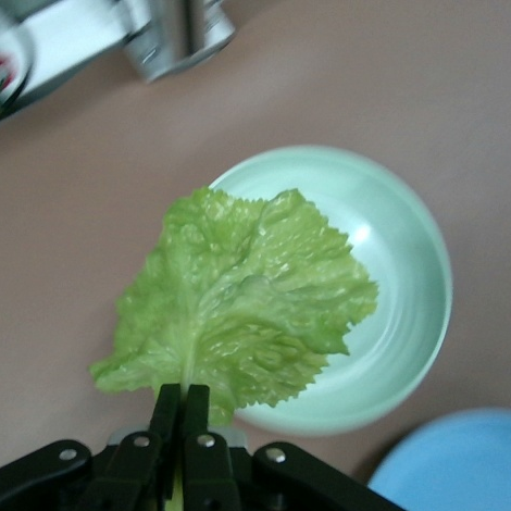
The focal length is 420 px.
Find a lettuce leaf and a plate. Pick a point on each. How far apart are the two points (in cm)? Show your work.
Lettuce leaf: pixel (251, 290), depth ~ 16.3 cm
Plate: pixel (396, 239), depth ~ 31.4 cm
Difference in the image plane ~ 12.7 cm
Depth difference = 31.4 - 16.3 = 15.1 cm
Straight-line distance = sqrt(difference in the image plane**2 + depth difference**2) = sqrt(12.7**2 + 15.1**2) = 19.7 cm
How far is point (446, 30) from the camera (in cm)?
36.0
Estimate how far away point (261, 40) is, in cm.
35.9
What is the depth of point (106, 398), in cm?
30.4
